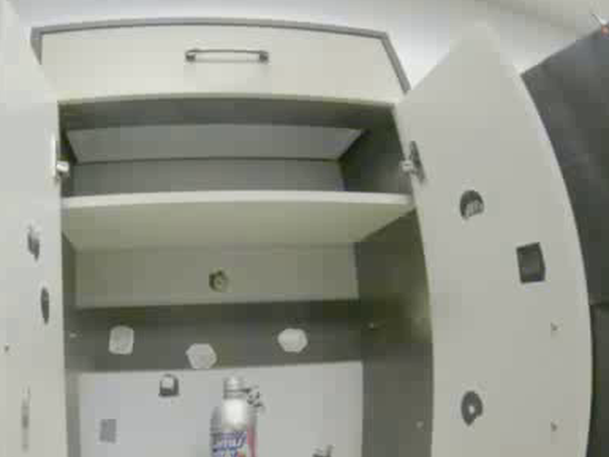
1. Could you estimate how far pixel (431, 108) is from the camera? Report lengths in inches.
24.5 in.
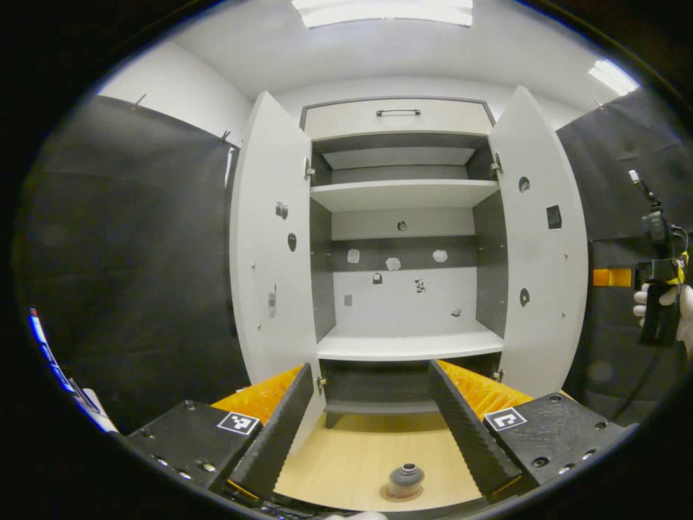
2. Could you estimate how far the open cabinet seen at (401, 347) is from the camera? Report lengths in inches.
20.0 in.
